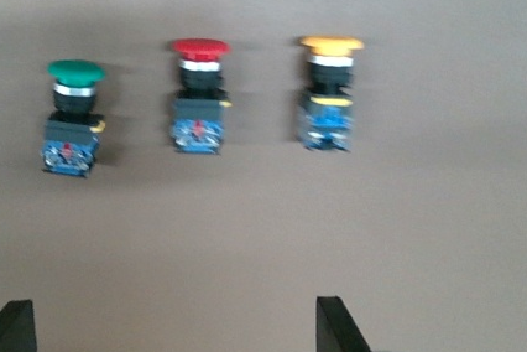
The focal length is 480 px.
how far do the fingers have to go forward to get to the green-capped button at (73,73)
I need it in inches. 6.4 in
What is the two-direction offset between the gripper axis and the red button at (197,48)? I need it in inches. Right: 0.2 in, then up: 3.8 in
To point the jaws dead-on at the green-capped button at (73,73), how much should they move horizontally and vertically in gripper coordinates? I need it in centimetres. Left: 7.6 cm, then up: 8.0 cm
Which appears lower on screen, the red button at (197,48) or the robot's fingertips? The robot's fingertips
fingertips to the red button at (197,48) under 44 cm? Yes
